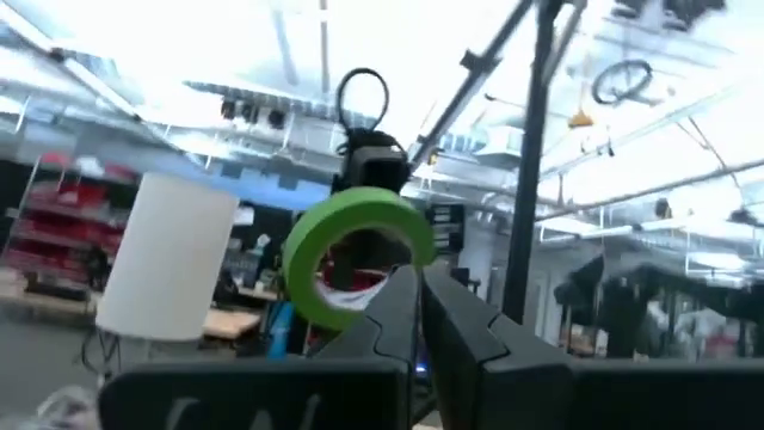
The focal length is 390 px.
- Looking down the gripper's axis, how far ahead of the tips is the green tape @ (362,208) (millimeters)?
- 165mm more.
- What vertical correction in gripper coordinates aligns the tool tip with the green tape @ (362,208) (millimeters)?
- It's 32mm down in the gripper's frame.
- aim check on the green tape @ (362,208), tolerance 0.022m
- No.
